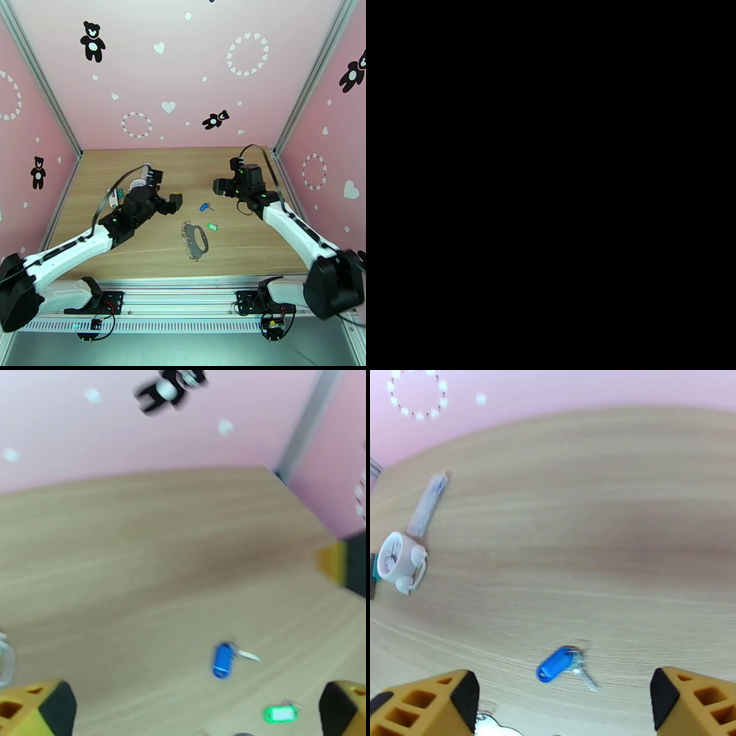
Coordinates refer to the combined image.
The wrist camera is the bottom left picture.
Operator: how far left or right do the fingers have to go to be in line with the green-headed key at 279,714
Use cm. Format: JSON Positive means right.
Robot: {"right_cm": 9.9}
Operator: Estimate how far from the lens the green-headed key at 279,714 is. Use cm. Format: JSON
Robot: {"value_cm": 31.0}
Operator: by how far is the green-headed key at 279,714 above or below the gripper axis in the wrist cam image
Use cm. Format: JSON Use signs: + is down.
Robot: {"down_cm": 22.9}
